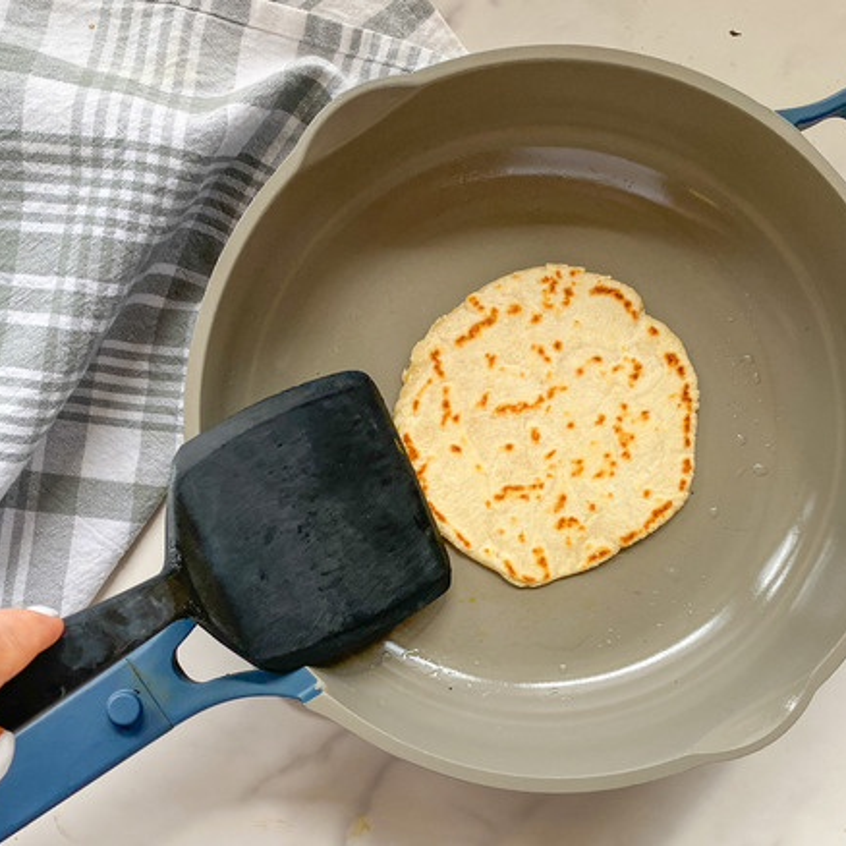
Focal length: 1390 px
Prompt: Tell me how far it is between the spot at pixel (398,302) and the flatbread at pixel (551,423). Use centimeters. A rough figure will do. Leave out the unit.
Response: 8

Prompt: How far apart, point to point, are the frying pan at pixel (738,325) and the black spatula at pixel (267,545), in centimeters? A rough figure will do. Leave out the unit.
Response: 21

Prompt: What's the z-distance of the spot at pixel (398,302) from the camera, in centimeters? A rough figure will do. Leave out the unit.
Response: 54

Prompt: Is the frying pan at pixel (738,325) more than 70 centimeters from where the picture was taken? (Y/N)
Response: N.

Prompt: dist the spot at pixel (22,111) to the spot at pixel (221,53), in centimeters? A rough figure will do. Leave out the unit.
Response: 8

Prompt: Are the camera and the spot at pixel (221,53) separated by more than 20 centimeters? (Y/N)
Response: Y.

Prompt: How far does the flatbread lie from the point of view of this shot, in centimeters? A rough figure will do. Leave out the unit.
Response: 53

